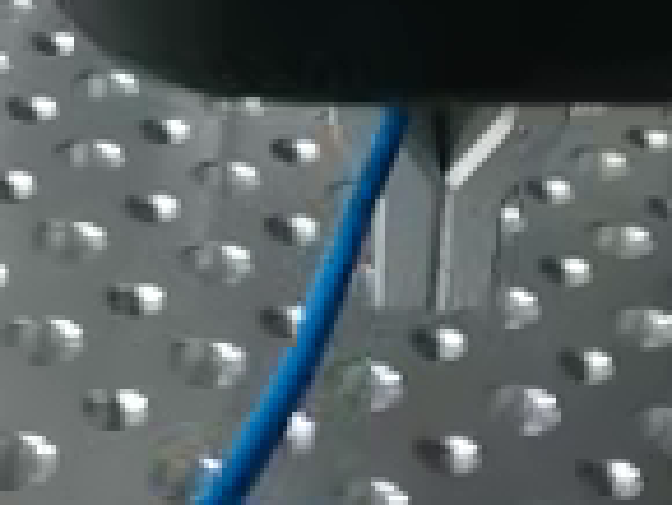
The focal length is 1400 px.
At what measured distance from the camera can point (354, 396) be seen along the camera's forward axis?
17.4 centimetres

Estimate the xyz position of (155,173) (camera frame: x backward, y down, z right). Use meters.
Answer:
(-0.203, -0.011, -0.026)

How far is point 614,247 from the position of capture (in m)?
0.211

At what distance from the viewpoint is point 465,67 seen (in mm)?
88

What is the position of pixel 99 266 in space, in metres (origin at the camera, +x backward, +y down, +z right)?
(-0.184, 0.002, -0.031)

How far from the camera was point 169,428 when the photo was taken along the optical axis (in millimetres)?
164

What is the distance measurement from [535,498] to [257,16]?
0.095 meters

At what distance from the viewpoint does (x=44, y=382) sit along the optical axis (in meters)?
0.166

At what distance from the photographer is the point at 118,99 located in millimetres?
219

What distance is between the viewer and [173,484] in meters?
0.157

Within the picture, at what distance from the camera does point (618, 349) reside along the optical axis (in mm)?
191

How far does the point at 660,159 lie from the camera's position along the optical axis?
233 millimetres

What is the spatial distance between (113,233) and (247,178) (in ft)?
0.085

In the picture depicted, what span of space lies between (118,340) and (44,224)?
0.96 inches

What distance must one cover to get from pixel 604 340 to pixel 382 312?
0.031 m

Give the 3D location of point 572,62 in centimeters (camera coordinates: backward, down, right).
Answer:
(-8.8, -1.2, 1.5)

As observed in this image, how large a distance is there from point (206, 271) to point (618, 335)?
5.7cm
